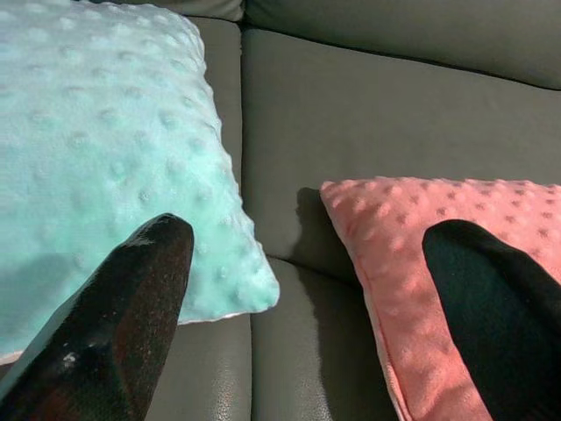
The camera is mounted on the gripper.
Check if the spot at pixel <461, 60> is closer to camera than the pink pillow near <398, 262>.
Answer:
No.
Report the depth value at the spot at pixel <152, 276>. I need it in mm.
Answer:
Roughly 72mm from the viewpoint.
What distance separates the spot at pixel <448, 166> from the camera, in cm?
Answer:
Depth: 38.0cm.
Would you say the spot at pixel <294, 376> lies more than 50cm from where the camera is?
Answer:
No.
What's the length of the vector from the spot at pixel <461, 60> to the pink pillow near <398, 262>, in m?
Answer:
Best guess: 0.364m.
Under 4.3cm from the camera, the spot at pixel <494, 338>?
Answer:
No.
